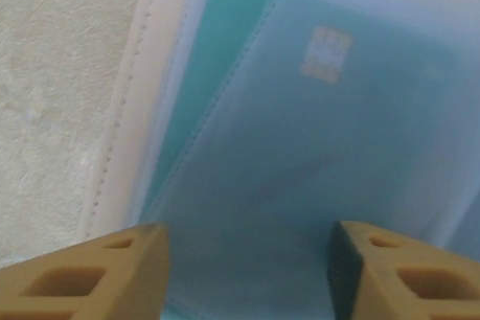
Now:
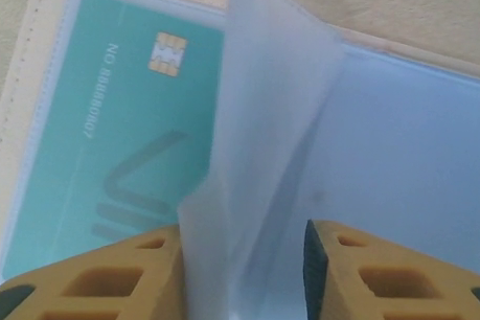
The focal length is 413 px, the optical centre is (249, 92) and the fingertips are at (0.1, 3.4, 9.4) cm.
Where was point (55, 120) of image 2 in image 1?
[178, 132]
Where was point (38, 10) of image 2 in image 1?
out of view
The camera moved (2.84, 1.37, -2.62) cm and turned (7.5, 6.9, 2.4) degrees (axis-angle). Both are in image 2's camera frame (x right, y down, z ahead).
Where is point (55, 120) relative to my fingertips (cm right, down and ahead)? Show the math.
In image 1: (178, 132)
Lens distortion: small
With the camera's turn undone = (178, 132) rotated by (-7.5, -6.9, -2.4) degrees = (126, 194)
Shift in y = 194 − 120 = 74 px
Pixels from centre = 194 − 92 = 102 px
Depth = (focal length × move down − pixels from centre × move ahead) ÷ shift = (413 × 1.37 − 102 × (-2.62)) ÷ 74 = (565.81 − (-267.24)) ÷ 74 = 833.05 ÷ 74 = 11.3 cm
Right of the camera = (x − centre x) × depth ÷ focal length = (55 − 249) × 11.3 ÷ 413 = -5.3 cm
Down from the camera = (y − centre y) × depth ÷ focal length = (120 − 92) × 11.3 ÷ 413 = 0.8 cm
From the fingertips = (right, down, depth) − fingertips = (-5.3, 0.8, 11.3) − (0.1, 3.4, 9.4) = (-5.4, -2.6, 1.9) cm
Would the fingertips close on that exact spot? no
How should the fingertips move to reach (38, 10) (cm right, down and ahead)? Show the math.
In image 1: out of view, so can't triangulate
Depth by eye ≈ 12.0 cm
Right of the camera = (x − centre x) × depth ÷ focal length = (38 − 249) × 12.0 ÷ 413 = -6.1 cm
Down from the camera = (y − centre y) × depth ÷ focal length = (10 − 92) × 12.0 ÷ 413 = -2.4 cm
From the fingertips = (right, down, depth) − fingertips = (-6.1, -2.4, 12.0) − (0.1, 3.4, 9.4) = (-6.2, -5.8, 2.6) cm
Would the fingertips close on that exact spot? no
